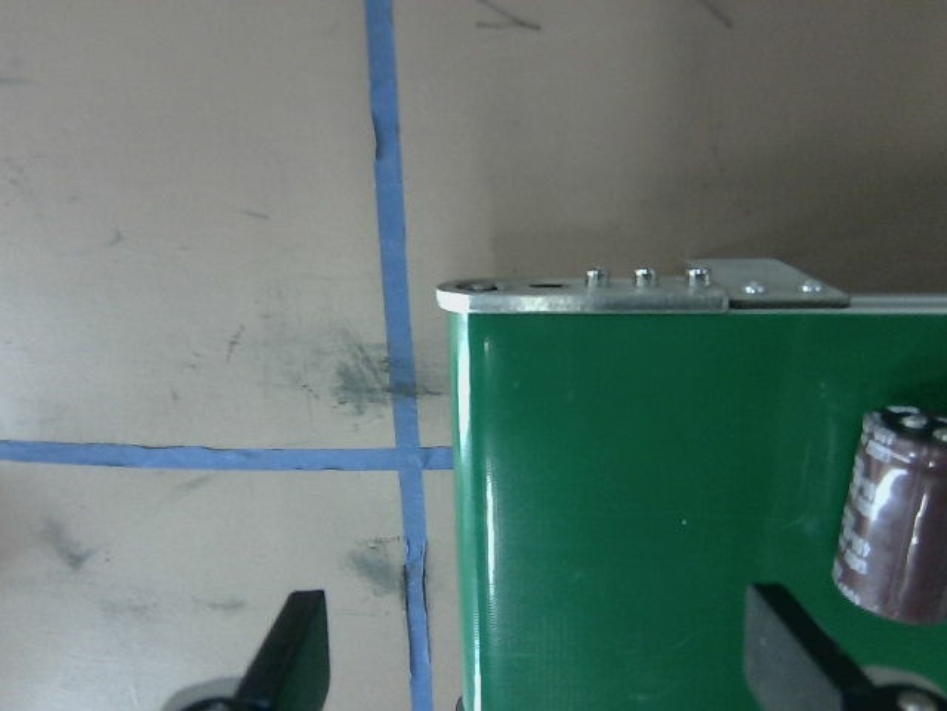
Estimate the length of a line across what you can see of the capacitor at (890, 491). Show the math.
Actual span: about 5.9 cm
Endpoints: (890, 406), (890, 618)
Apparent span = 618 - 406 = 212 px
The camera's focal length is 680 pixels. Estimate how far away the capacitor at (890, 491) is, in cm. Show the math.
Depth = focal length * actual span / apparent span = 680 * 5.9 / 212 = 18.9 cm
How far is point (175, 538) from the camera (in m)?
0.314
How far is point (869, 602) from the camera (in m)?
0.193
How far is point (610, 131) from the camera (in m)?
0.247
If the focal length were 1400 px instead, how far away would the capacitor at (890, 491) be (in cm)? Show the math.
Depth = focal length * actual span / apparent span = 1400 * 5.9 / 212 = 39.0 cm
